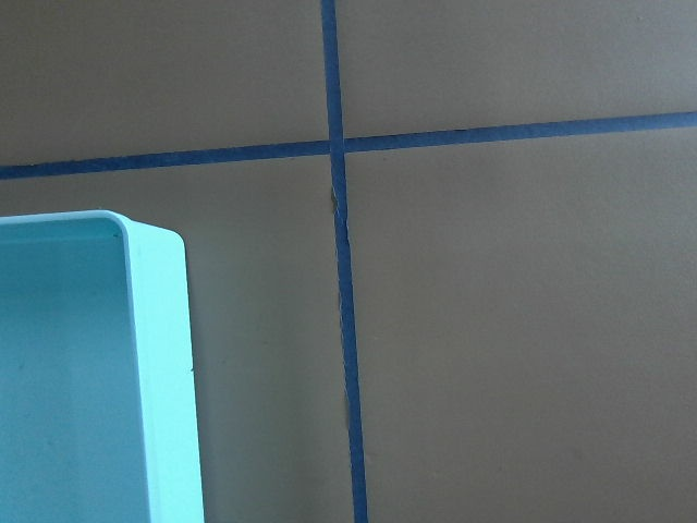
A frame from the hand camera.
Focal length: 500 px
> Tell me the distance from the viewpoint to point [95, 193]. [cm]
about 37.8 centimeters
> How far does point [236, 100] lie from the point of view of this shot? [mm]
about 372 millimeters
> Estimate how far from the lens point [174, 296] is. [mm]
about 347 millimeters
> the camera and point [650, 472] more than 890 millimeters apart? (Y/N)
N
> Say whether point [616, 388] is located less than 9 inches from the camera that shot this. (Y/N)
N
